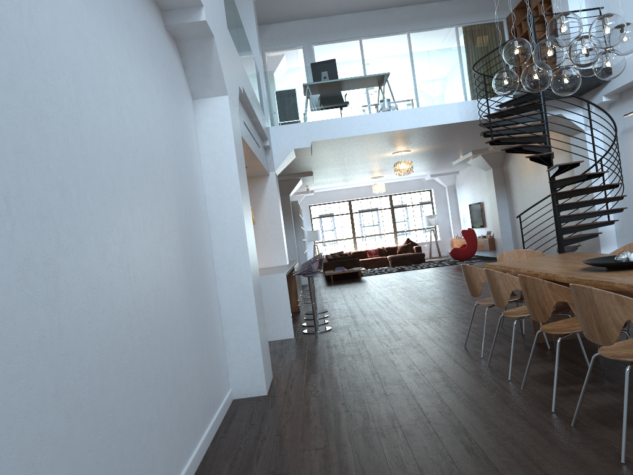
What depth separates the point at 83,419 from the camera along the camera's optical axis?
1.90 m

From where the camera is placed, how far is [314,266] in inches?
288

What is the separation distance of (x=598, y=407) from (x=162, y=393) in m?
2.58

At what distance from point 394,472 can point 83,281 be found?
5.99ft

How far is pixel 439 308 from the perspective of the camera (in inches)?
316

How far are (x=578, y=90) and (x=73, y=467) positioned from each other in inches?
383

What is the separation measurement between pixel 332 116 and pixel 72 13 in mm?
7806

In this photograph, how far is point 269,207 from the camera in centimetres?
981

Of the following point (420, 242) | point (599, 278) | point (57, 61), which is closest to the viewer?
point (57, 61)

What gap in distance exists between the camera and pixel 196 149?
4513 millimetres

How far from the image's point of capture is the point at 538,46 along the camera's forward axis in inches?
162

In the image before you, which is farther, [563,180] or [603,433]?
[563,180]

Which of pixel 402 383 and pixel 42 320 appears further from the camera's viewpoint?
pixel 402 383

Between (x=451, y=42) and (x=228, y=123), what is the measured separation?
9.74m

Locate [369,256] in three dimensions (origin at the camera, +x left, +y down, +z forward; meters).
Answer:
(-1.86, 0.66, 19.31)

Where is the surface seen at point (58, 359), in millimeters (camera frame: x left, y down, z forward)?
(838, 396, 1779)

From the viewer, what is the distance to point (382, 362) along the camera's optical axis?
520 centimetres

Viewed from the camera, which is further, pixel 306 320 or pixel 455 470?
pixel 306 320

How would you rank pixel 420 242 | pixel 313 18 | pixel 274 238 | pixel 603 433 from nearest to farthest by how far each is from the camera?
pixel 603 433
pixel 274 238
pixel 313 18
pixel 420 242

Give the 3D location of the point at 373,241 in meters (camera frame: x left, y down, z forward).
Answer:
(-2.16, 0.15, 20.89)

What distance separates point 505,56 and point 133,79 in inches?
127

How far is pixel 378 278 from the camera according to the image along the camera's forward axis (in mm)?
14735

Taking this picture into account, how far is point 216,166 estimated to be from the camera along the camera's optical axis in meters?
4.61
